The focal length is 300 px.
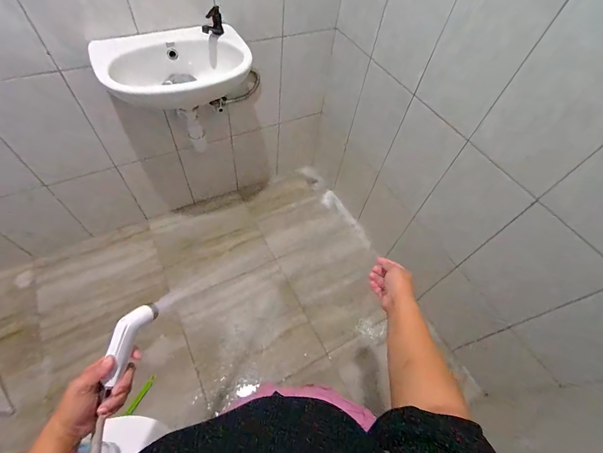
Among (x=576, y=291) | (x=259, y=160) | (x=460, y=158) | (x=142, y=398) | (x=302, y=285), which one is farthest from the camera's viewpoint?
(x=259, y=160)

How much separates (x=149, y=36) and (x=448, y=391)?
1141 millimetres

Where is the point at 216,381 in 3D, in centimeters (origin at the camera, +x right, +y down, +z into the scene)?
(-32.9, 60.4, 114.7)

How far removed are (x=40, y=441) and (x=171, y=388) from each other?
86.6cm

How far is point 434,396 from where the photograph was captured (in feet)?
1.132

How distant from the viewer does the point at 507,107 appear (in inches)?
29.83

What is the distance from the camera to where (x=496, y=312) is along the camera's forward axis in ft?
3.297

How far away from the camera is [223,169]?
1507 millimetres

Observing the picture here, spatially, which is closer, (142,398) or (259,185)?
(142,398)

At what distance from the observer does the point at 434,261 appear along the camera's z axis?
1198 mm

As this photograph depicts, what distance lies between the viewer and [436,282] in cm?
121.3

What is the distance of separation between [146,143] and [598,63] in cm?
139.1

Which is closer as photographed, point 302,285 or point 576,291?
point 576,291

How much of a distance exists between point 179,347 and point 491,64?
143.2cm

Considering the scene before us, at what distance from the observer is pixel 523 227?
0.830 m

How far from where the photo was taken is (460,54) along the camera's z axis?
2.707 ft

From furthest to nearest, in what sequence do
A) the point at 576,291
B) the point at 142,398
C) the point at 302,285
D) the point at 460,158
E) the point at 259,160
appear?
the point at 259,160 → the point at 302,285 → the point at 142,398 → the point at 460,158 → the point at 576,291

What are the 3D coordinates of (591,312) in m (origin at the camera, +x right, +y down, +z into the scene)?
(0.703, 0.208, 0.716)

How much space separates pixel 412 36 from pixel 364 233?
882 mm

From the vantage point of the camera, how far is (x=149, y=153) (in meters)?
1.269

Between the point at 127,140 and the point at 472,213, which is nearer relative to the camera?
the point at 472,213

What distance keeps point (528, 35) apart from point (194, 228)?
4.723 feet

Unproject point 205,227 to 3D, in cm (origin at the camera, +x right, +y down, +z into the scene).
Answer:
(-49.9, 0.3, 153.0)
